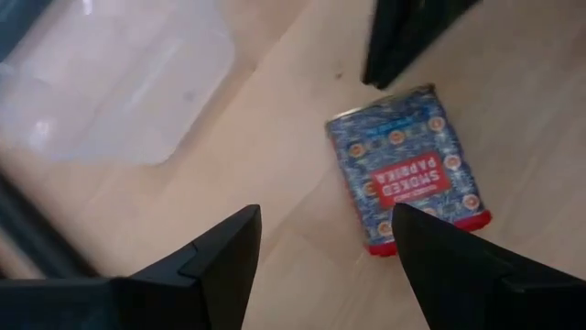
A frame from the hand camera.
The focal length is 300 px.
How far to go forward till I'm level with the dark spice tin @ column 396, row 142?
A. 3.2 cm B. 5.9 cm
B
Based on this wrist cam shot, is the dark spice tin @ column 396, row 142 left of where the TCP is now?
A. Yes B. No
B
